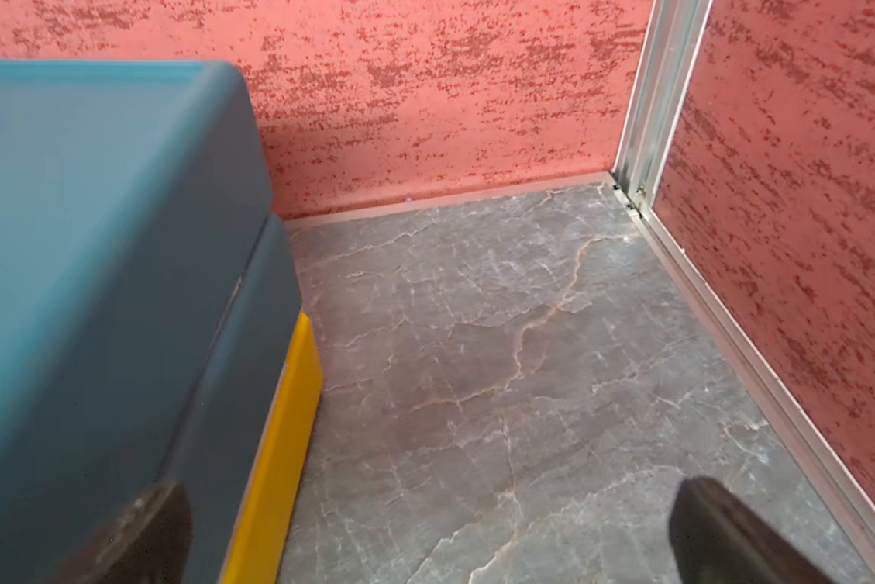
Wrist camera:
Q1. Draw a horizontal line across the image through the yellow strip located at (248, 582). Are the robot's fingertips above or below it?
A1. Above.

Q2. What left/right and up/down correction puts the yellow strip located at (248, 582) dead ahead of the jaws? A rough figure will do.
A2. 8 centimetres to the left, 15 centimetres down.

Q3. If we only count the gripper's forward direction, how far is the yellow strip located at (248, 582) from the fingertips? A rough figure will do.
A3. 8 centimetres.

